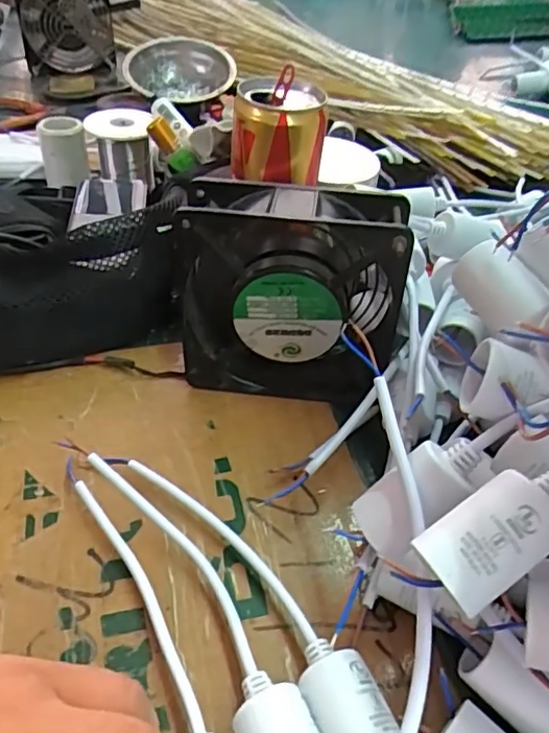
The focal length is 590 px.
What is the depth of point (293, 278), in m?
0.315
